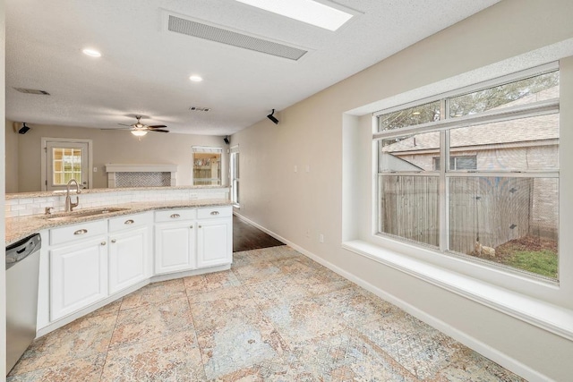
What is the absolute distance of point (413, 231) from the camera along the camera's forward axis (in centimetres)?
296

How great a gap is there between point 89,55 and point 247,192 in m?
4.65

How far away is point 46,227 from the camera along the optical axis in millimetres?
2156

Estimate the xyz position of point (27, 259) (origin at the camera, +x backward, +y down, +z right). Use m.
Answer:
(-1.89, 0.48, -1.79)

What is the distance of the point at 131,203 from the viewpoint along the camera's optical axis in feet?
11.8

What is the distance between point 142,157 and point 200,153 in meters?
1.54

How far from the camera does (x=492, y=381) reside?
5.70 ft

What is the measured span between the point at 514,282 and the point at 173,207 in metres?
3.35

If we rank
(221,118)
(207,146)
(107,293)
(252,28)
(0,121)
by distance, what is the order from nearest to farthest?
(0,121) → (252,28) → (107,293) → (221,118) → (207,146)

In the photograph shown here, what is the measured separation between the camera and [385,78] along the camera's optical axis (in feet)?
9.07

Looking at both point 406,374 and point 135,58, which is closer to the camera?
point 406,374

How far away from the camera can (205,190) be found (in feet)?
13.8

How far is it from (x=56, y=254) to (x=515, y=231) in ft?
12.1

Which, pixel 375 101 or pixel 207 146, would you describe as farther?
pixel 207 146

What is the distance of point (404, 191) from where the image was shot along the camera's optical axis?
3059 mm

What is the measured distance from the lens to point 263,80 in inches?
133

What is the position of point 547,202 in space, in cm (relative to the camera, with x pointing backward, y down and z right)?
(-196, 8, 187)

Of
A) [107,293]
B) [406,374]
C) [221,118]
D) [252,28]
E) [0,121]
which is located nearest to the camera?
[0,121]

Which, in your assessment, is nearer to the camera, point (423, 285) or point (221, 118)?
point (423, 285)

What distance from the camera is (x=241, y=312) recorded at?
257 centimetres

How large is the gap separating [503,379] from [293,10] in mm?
2858

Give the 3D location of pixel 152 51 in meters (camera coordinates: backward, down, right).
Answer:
(-2.62, -1.33, -1.28)

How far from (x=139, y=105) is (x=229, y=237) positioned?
2.84 metres
